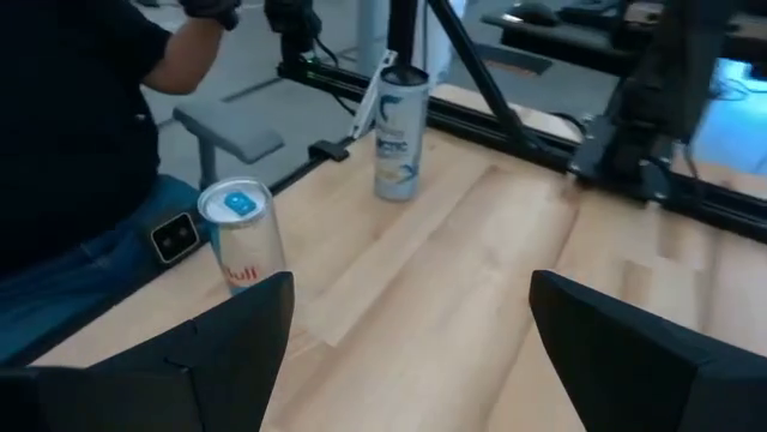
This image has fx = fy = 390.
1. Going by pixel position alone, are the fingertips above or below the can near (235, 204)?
In the 2D image, the fingertips are below the can near (235, 204).
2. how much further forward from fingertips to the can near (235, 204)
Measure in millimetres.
169 mm forward.
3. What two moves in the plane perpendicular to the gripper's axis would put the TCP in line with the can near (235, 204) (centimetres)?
In the gripper's own frame, pointing the fingers straight at the can near (235, 204) calls for a shift of 11.5 cm left and 3.3 cm down.
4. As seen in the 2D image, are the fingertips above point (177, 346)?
Yes.
